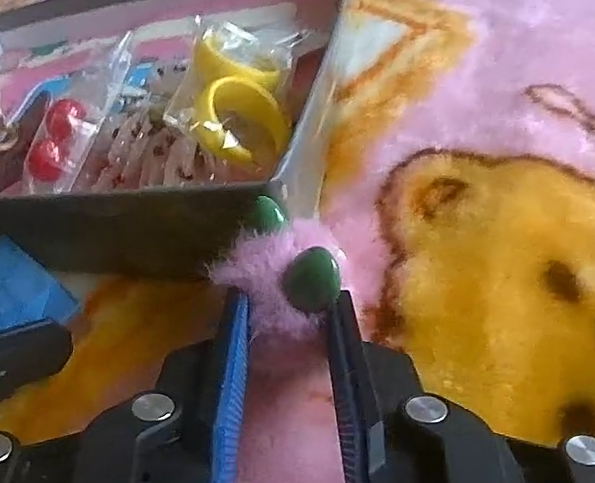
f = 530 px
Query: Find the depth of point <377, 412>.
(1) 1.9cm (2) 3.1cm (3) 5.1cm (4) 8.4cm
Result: (4)
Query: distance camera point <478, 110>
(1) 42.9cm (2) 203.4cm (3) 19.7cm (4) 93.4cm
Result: (3)
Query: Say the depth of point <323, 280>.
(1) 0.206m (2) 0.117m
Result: (2)
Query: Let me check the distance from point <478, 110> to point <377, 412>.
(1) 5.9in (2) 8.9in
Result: (1)
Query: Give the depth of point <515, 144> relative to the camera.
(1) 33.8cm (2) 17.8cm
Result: (2)
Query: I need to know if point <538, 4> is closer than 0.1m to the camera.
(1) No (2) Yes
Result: (1)
